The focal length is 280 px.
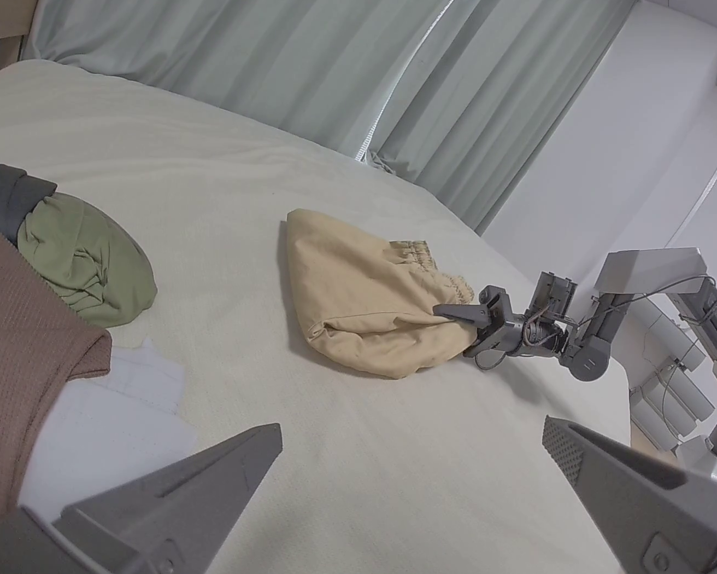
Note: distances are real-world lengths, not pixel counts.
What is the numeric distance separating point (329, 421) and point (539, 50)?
2097 millimetres

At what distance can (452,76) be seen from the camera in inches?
44.85

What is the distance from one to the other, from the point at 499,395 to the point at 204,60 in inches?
49.37

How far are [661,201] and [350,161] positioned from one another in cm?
261.7

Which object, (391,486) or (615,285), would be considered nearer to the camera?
(391,486)

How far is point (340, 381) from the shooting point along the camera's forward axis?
0.823 feet

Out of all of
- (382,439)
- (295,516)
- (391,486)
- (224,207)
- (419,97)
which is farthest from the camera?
(419,97)

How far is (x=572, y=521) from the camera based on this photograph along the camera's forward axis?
195mm

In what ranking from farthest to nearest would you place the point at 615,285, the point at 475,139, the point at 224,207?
the point at 475,139 → the point at 224,207 → the point at 615,285

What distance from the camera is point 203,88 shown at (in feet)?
2.74

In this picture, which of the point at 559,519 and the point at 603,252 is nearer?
the point at 559,519

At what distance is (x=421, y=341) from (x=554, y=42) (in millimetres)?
2099

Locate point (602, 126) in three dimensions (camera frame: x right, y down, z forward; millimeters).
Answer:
(1731, -1197, 1412)

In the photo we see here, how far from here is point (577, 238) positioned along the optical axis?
1659 mm

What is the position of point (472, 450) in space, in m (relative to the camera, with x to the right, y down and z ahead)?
(0.109, 0.165, 0.244)

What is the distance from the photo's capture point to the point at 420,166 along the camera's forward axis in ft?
5.06

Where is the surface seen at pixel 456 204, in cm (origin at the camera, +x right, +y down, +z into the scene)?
(67.6, -58.0, 186.0)

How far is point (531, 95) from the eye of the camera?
4.599ft

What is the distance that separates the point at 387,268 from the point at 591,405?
0.52m

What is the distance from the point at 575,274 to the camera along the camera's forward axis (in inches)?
68.47

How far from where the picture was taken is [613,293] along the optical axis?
27.4cm

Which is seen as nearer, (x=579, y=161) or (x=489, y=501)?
(x=489, y=501)

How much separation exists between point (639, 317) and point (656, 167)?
48.64 inches
